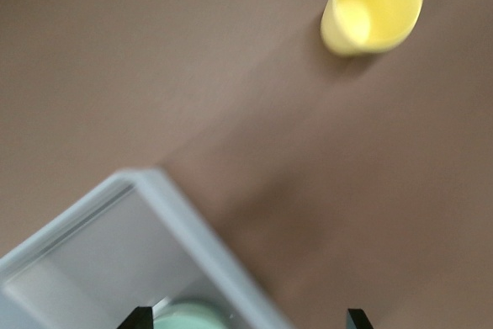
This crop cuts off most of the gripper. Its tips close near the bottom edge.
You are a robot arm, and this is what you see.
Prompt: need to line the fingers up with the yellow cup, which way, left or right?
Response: right

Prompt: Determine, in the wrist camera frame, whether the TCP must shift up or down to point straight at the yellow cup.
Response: up

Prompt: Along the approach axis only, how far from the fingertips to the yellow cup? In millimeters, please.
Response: approximately 188 mm

